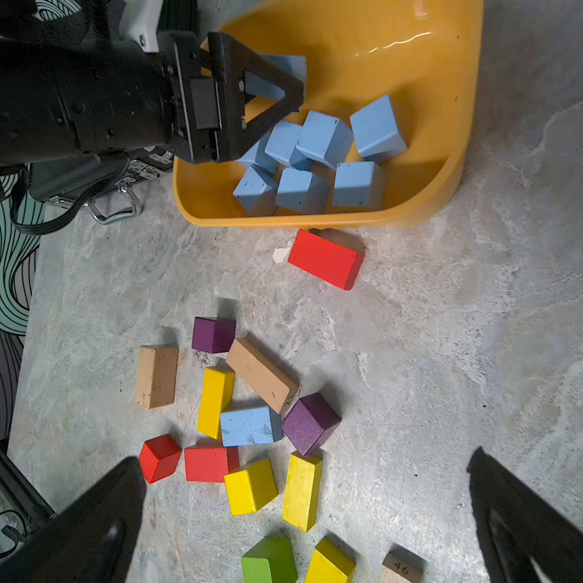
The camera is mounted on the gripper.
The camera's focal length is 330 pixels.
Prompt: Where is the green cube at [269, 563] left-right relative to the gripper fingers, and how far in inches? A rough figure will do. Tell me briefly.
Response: Around 1 inch to the left.

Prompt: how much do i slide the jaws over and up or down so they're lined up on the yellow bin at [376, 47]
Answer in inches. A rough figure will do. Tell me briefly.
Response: 2 inches to the right and 5 inches up should do it.

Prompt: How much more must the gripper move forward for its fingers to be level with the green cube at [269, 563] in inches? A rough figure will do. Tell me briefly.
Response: 3 inches or so.

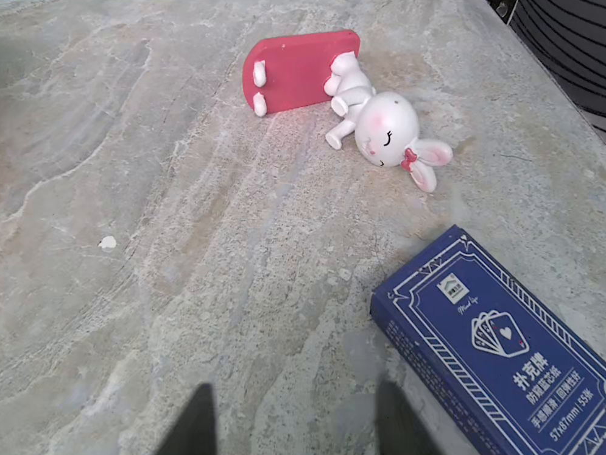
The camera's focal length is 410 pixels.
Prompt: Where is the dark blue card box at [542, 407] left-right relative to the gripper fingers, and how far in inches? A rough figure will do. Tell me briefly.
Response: Around 4 inches to the right.

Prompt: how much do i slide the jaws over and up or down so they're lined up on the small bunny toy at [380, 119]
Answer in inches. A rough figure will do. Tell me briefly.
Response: 2 inches to the right and 0 inches up should do it.

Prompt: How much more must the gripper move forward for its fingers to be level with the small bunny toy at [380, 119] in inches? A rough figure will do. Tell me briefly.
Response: 7 inches or so.

